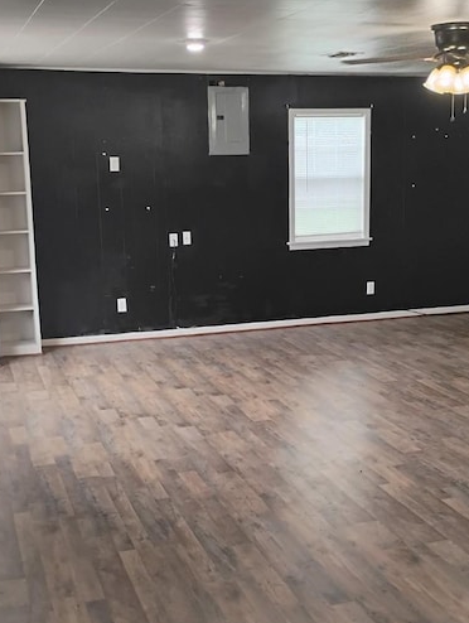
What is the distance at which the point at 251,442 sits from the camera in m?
5.16

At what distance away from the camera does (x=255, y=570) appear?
357cm

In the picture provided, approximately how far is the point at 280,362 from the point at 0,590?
153 inches

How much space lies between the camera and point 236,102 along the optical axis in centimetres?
797

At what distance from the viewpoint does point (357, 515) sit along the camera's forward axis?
4087 mm

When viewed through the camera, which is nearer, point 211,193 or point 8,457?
point 8,457

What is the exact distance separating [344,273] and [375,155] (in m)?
1.17

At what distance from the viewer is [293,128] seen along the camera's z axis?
26.8 ft

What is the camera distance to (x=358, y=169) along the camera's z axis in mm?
8447

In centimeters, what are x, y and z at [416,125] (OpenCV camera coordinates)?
(178, -182, 852)

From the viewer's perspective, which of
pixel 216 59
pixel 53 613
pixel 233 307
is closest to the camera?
pixel 53 613

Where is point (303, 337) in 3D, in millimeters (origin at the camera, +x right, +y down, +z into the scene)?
(633, 238, 8002)

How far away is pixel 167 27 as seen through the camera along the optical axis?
494 centimetres

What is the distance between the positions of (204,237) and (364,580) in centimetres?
501

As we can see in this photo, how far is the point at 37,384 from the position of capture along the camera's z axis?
259 inches

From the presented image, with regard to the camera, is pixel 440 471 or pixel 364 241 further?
pixel 364 241

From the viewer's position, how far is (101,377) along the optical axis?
6.71 m

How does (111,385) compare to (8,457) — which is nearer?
(8,457)

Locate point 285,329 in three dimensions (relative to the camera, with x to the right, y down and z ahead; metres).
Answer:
(0.49, 0.18, 8.35)

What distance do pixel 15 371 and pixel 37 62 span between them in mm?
2439

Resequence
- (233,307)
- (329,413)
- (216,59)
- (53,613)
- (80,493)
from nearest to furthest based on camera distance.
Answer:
(53,613)
(80,493)
(329,413)
(216,59)
(233,307)

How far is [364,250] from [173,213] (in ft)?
6.43

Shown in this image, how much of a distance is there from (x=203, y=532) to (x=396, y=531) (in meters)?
0.87
